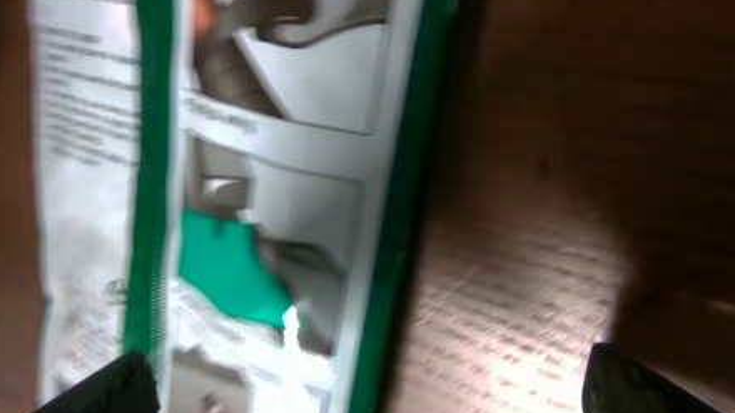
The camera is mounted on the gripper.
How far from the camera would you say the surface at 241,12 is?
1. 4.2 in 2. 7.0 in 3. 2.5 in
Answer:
1
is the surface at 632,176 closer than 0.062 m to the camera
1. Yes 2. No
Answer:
2
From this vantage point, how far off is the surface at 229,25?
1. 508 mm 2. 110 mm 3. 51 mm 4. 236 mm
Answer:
2
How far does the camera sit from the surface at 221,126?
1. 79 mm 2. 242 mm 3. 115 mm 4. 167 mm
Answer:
3
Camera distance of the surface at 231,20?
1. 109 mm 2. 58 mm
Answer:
1
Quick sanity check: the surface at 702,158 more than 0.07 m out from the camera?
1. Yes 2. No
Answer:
1
